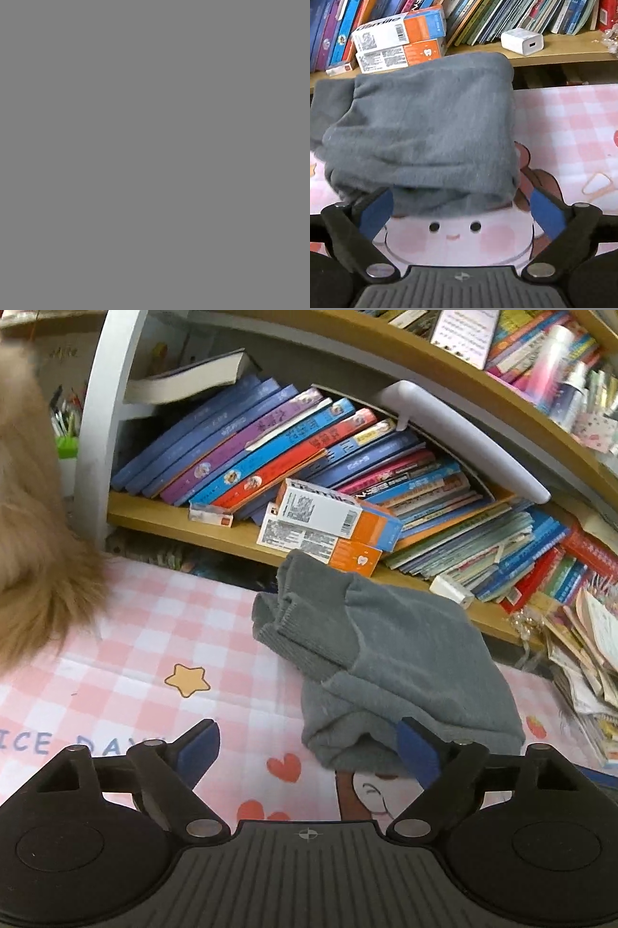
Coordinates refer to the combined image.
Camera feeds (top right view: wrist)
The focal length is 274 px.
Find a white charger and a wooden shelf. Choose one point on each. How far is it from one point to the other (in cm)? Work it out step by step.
White charger: pixel (522, 42), depth ≈ 37.1 cm
Wooden shelf: pixel (572, 47), depth ≈ 38.7 cm
Offset across the image ≈ 8.4 cm
Depth offset = 38.7 − 37.1 = 1.6 cm
Distance = √(offset across the image² + depth offset²) = √(8.4² + 1.6²) = 8.6 cm
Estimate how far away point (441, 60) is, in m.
0.313
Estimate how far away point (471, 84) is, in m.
0.274
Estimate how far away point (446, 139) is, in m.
0.226
